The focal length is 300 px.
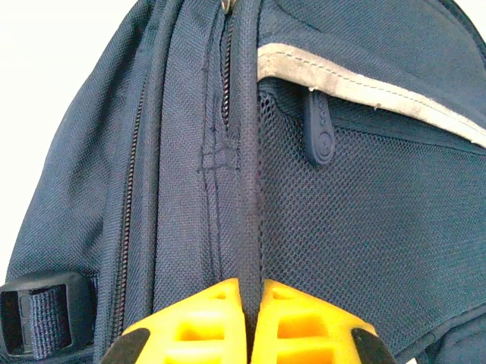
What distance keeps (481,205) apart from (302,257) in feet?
0.439

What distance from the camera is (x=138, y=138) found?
4.57 inches

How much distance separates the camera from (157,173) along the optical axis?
4.25 inches

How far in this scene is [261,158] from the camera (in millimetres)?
91

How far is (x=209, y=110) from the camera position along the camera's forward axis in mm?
98

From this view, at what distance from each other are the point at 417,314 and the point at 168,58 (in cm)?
15.2

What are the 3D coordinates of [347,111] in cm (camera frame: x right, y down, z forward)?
(4.1, -2.9, 11.6)

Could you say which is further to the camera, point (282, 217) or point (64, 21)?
point (64, 21)

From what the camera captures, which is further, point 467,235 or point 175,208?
point 467,235

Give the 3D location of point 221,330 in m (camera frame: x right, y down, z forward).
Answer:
(-0.005, 0.033, 0.066)

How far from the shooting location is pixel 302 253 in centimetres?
10.3

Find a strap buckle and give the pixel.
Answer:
[42, 315]

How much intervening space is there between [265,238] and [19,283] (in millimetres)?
101

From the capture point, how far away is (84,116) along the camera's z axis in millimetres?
130

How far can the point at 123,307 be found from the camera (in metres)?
0.110

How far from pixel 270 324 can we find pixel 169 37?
4.05 inches

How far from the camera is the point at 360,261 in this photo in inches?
4.63

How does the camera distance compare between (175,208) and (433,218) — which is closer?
(175,208)
